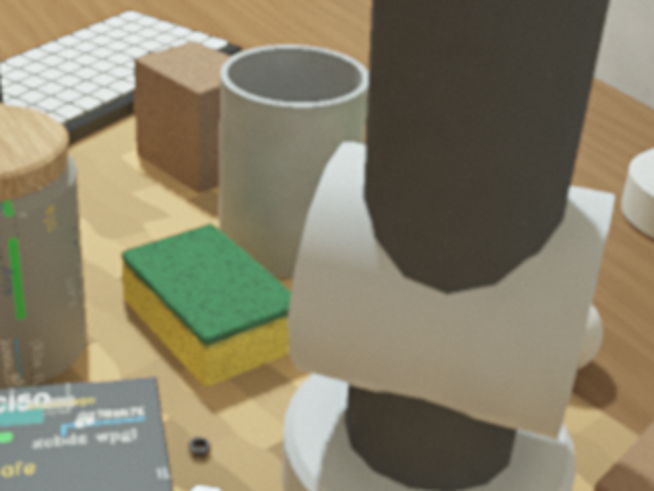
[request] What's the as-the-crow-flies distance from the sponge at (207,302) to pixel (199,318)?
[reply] Roughly 0.6 inches
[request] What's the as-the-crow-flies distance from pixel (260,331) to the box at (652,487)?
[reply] Roughly 7.9 inches
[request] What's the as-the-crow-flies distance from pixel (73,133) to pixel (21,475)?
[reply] Roughly 15.5 inches
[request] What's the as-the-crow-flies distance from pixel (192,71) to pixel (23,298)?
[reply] Roughly 9.8 inches
